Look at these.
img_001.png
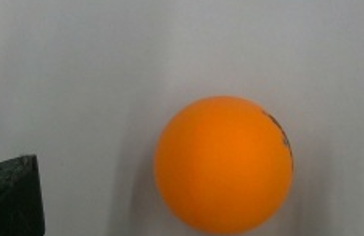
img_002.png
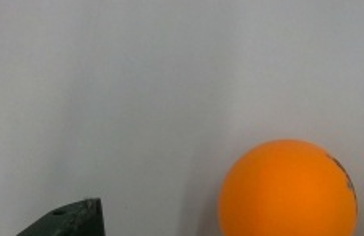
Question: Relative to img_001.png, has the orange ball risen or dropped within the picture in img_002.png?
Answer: dropped

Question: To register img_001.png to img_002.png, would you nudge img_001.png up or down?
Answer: down

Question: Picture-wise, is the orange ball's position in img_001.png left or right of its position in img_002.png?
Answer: left

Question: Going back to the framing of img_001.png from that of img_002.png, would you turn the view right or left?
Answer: right

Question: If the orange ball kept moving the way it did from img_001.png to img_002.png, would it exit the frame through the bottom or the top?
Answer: the bottom

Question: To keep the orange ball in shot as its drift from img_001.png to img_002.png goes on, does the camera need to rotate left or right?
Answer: right

